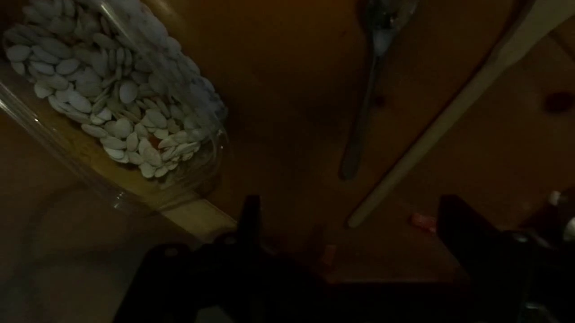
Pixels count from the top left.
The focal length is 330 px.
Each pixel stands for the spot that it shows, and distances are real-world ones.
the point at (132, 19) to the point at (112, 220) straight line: 8in
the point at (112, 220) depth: 13in
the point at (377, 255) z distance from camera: 13in
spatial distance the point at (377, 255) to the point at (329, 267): 2in
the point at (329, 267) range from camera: 14in
